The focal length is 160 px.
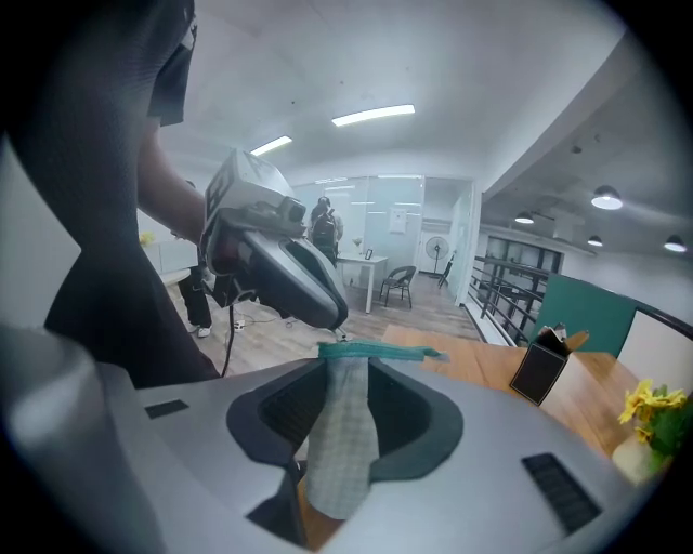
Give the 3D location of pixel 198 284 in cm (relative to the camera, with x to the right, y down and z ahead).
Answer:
(-151.5, 5.6, 132.1)

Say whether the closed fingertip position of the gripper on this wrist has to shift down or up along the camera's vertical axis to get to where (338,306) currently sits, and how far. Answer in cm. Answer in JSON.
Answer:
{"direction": "up", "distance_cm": 3.2}

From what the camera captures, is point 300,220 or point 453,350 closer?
point 300,220

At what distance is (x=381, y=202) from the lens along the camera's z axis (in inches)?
117.17

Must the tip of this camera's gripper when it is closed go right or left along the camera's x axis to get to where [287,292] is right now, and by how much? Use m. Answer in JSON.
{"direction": "left", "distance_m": 0.036}

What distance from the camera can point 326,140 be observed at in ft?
9.634

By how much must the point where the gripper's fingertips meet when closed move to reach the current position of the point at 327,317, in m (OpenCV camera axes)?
(-0.007, -0.026, 0.005)

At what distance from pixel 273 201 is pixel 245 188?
38 millimetres

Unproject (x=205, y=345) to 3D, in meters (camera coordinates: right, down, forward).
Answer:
(-1.398, 0.659, 1.233)

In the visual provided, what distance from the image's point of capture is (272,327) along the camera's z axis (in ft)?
5.736

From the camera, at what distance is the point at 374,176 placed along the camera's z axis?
9.561ft

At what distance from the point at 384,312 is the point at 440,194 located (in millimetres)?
3058

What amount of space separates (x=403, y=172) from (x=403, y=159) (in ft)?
0.875

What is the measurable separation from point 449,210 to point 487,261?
1801mm

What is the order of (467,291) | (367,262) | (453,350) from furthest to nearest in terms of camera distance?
(467,291) → (367,262) → (453,350)

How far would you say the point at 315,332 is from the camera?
1743 mm

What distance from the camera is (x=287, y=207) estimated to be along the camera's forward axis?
0.157 m

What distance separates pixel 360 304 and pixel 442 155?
10.103ft

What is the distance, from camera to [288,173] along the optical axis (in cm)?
357.4

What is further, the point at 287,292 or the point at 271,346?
the point at 271,346

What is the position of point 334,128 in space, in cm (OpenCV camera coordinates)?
(-29.2, -313.0, 269.0)

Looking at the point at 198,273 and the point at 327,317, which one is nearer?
the point at 327,317

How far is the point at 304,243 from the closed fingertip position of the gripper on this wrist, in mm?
119

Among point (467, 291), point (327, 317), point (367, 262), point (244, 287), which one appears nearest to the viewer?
point (327, 317)

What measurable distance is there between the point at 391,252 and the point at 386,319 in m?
1.414

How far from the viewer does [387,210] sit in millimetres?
2964

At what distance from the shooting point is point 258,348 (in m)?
1.364
